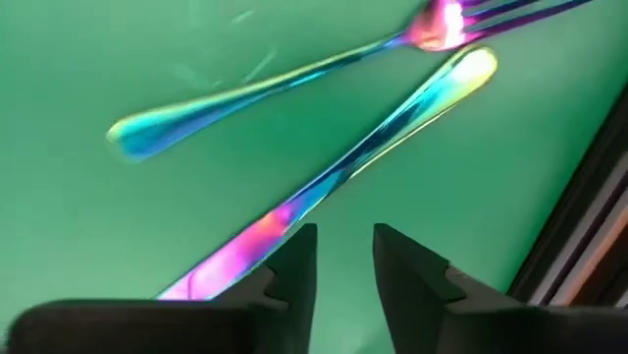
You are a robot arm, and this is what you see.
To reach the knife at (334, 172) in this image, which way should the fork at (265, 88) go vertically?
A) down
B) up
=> A) down
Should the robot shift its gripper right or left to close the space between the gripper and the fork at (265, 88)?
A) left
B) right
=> A) left
